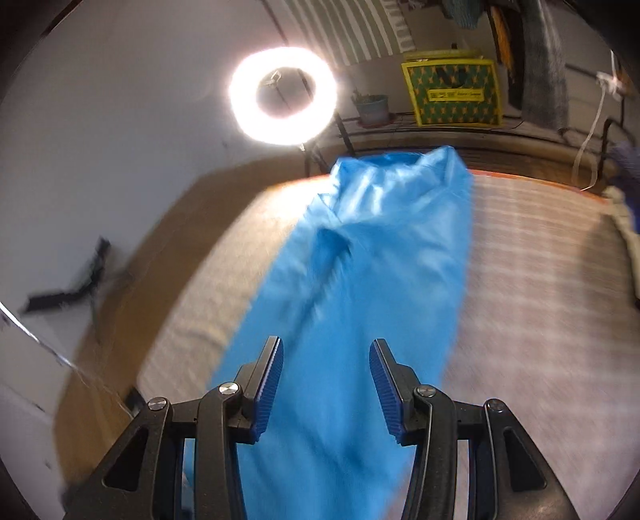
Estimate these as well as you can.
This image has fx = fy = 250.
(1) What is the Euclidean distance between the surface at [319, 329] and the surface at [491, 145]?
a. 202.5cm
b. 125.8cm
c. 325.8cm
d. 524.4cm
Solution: b. 125.8cm
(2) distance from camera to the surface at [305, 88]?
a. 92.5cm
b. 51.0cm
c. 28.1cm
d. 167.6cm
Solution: b. 51.0cm
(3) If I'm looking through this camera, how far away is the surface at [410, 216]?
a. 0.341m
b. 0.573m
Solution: a. 0.341m
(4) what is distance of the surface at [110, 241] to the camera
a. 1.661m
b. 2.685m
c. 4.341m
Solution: a. 1.661m
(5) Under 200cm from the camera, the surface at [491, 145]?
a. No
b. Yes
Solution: b. Yes
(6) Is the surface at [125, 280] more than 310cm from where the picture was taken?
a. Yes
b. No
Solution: b. No
